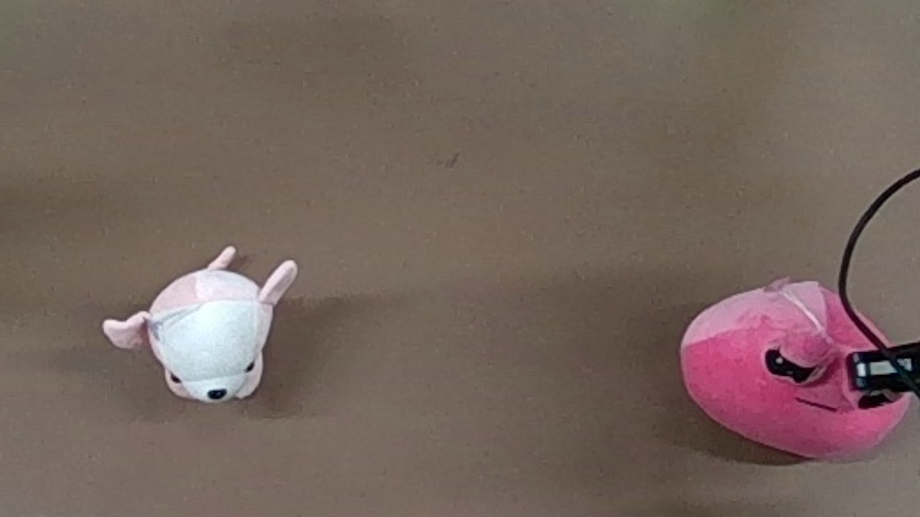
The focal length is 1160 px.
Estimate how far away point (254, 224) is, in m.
1.176
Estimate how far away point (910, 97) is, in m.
1.210
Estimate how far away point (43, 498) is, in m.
1.083
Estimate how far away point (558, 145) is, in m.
1.204
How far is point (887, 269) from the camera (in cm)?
114.9
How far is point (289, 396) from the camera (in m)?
1.106
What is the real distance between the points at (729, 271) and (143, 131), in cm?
61.2
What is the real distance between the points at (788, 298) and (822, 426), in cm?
11.1
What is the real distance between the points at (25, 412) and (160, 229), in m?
0.227
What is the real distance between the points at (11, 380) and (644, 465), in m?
0.607
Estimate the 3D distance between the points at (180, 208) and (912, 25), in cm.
80.6
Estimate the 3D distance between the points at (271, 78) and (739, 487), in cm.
62.3
